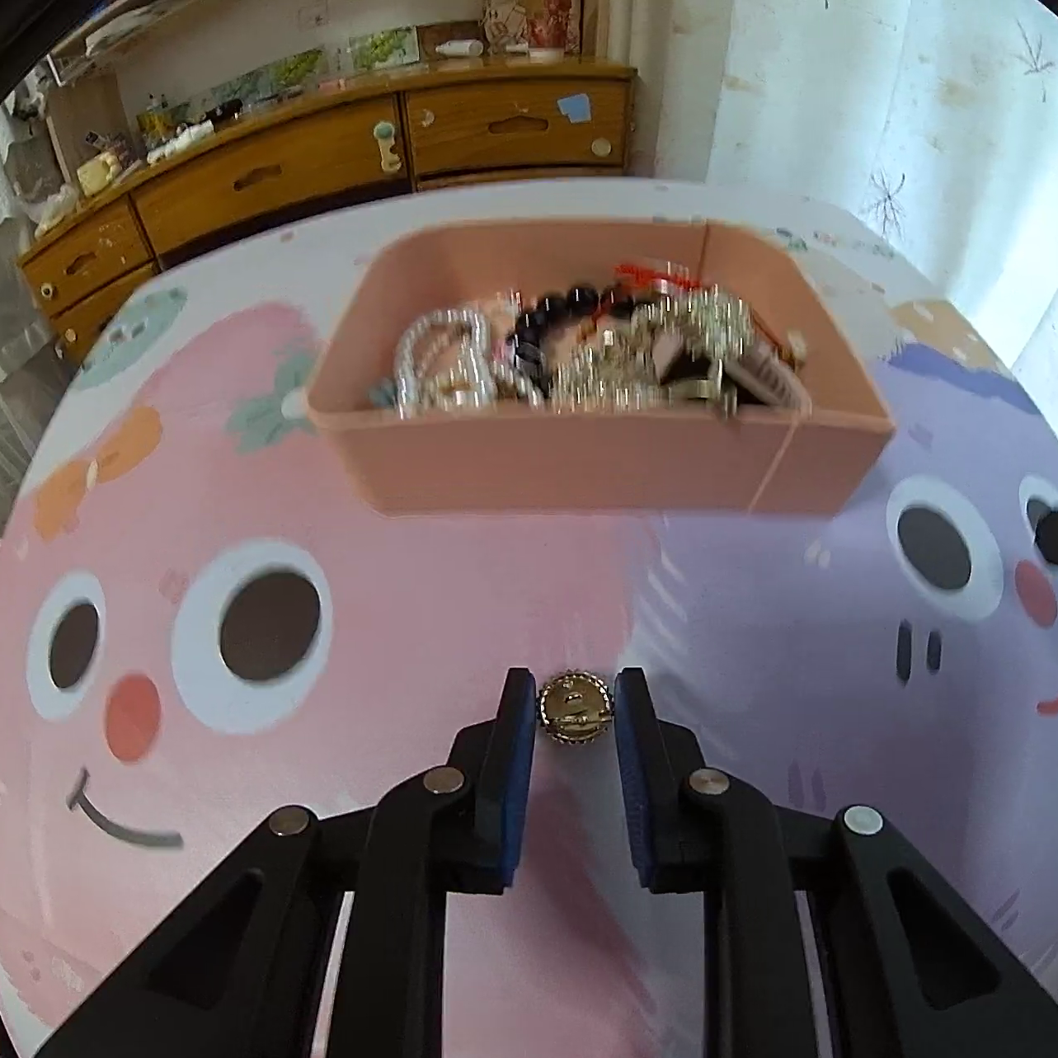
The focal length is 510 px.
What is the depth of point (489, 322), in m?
0.212
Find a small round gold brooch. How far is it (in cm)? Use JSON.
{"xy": [574, 708], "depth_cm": 13.1}
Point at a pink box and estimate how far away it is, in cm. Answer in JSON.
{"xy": [611, 477], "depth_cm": 15.0}
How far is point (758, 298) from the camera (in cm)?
20.0
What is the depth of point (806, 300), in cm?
16.5
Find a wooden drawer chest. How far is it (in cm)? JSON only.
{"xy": [372, 164], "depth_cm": 56.0}
